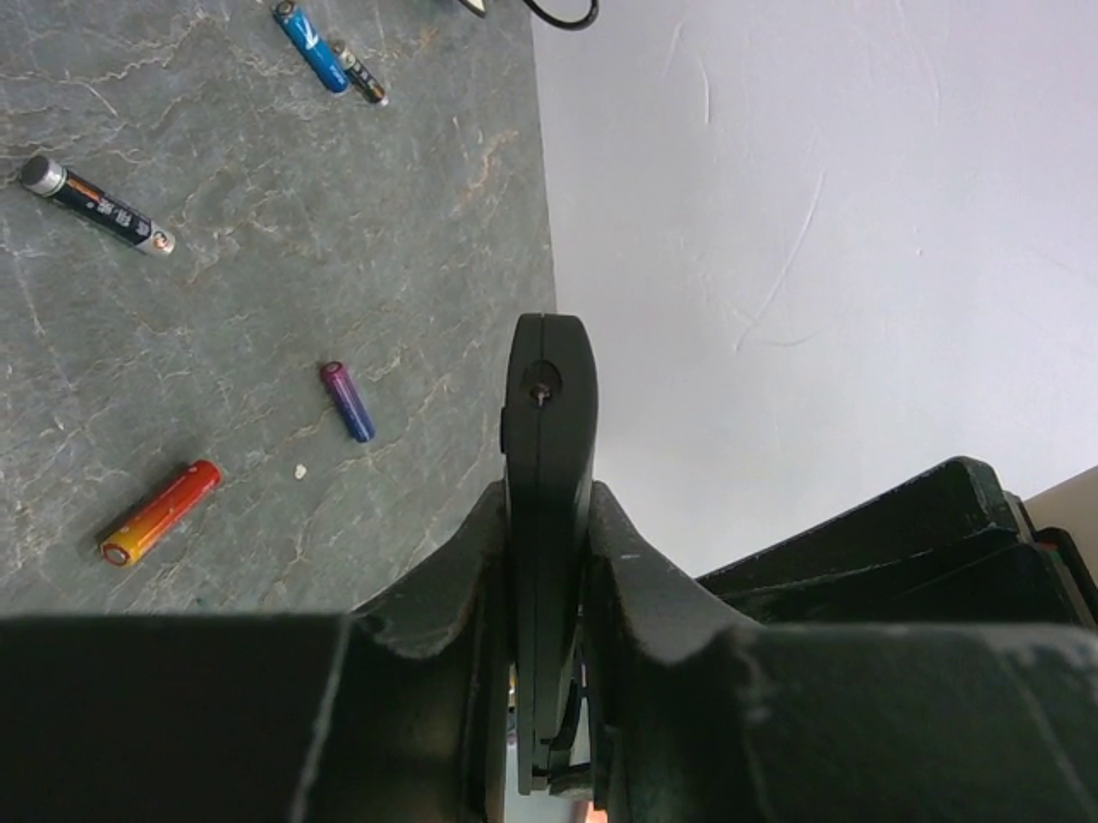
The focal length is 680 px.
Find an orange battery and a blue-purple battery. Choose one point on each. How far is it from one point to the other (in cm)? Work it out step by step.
Orange battery: pixel (146, 527), depth ≈ 20.1 cm
Blue-purple battery: pixel (333, 372), depth ≈ 30.2 cm
Difference in the image plane ≈ 5.7 cm
Depth difference = 30.2 - 20.1 = 10.1 cm
Straight-line distance = √(difference in the image plane² + depth difference²) = √(5.7² + 10.1²) = 11.6 cm
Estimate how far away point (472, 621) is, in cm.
7.6
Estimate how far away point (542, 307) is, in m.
0.662
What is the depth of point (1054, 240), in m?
0.634
